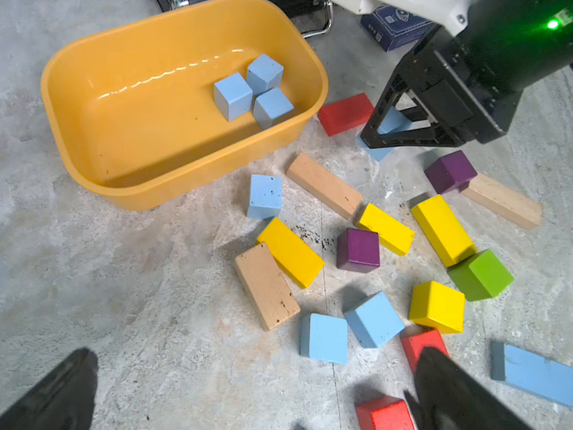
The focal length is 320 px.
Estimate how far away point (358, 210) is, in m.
0.33
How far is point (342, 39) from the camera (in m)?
0.43
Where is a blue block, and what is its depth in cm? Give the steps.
Location: (529, 372)
Edge pixels: (529, 392), (542, 356)
Apparent span = √((542 - 529)² + (392 - 356)²) = 38 px
True span ≈ 3.0 cm
Distance = focal length × true span / apparent span = 320 × 3.0 / 38 = 25.3 cm
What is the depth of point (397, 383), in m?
0.27
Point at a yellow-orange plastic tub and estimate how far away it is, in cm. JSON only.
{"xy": [145, 137], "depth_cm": 33.5}
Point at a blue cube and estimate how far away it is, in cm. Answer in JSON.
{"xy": [230, 89], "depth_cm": 33.4}
